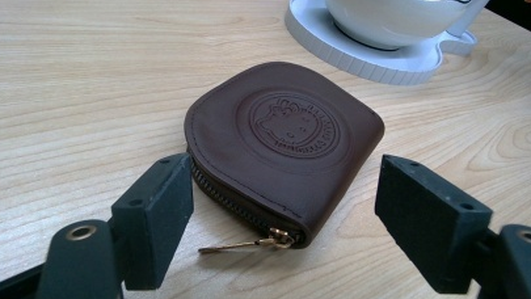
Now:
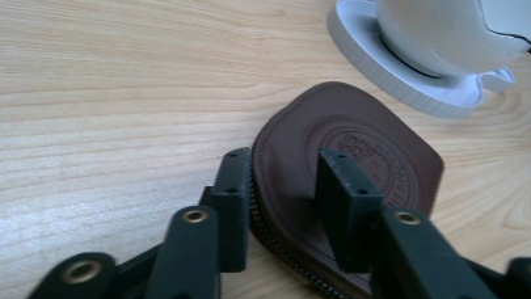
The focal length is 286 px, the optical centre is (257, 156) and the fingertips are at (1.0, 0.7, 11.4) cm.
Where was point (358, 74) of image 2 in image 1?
[317, 59]
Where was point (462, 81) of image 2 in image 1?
[419, 50]
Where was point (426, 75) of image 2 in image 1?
[383, 50]
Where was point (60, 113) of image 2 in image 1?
[47, 127]
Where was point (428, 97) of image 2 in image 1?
[383, 68]
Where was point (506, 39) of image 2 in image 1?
[439, 3]
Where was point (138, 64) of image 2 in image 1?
[111, 81]
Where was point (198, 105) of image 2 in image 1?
[165, 105]
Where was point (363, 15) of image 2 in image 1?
[318, 8]
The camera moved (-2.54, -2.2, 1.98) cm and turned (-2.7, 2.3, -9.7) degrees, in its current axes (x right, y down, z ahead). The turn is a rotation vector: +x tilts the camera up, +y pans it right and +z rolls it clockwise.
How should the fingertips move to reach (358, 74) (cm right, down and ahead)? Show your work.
Same point in image 1: (317, 59)
Lens distortion: small
Corrected for the turn = (317, 59) rotated by (2.7, -2.3, 9.7) degrees = (323, 55)
Parallax in x = 323 - 358 = -35 px
Pixels from centre = 323 - 257 = 66 px
Depth = (focal length × move right - pixels from centre × move ahead) / parallax = (286 × (-2.54) - 66 × 1.98) / (-35) = (-726.44 - 130.68) / (-35) = -857.12 / (-35) = 24.5 cm
Right of the camera ≈ 8.8 cm
Down from the camera ≈ -7.1 cm
From the fingertips = (right, down, depth) - fingertips = (8.8, -7.1, 24.5) - (1.0, 0.7, 11.4) = (7.8, -7.8, 13.1) cm
Between the fingers? no
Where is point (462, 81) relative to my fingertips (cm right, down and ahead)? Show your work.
Same point in image 1: (419, 50)
Lens distortion: small
Corrected for the turn = (419, 50) rotated by (2.7, -2.3, 9.7) degrees = (423, 65)
Parallax in x = 423 - 462 = -39 px
Pixels from centre = 423 - 257 = 166 px
Depth = (focal length × move right - pixels from centre × move ahead) / parallax = (286 × (-2.54) - 166 × 1.98) / (-39) = (-726.44 - 328.68) / (-39) = -1055.12 / (-39) = 27.1 cm
Right of the camera ≈ 19.7 cm
Down from the camera ≈ -7.2 cm
From the fingertips = (right, down, depth) - fingertips = (19.7, -7.2, 27.1) - (1.0, 0.7, 11.4) = (18.7, -7.9, 15.7) cm
Between the fingers? no
